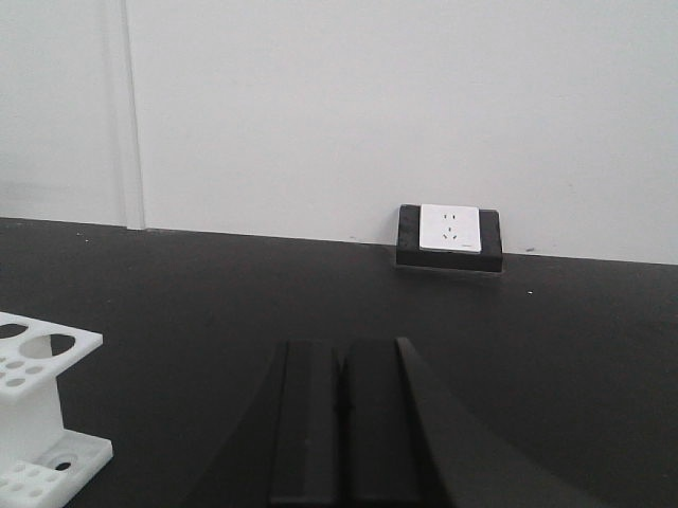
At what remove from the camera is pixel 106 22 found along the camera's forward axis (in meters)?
0.783

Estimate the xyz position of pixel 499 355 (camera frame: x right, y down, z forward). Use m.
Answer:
(0.157, 0.116, 0.519)

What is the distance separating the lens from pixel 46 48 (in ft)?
2.642

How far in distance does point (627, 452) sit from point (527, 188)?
0.462 m

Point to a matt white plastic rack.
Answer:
(27, 401)

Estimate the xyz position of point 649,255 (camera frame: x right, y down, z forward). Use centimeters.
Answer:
(46.2, 2.6, 79.1)

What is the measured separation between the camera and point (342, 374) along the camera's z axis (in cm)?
10.2

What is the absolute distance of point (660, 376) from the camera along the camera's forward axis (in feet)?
1.616

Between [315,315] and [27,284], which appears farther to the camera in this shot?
[27,284]

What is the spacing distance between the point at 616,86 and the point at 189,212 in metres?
0.662

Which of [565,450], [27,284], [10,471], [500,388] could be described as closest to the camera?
[10,471]

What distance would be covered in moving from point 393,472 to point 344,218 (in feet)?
2.489

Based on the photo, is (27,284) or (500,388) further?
(27,284)

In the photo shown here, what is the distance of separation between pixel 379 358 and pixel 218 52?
760mm

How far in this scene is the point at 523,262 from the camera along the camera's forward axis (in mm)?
777

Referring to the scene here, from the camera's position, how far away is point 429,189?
802 millimetres

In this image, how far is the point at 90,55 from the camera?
801mm

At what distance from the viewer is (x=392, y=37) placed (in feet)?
2.446
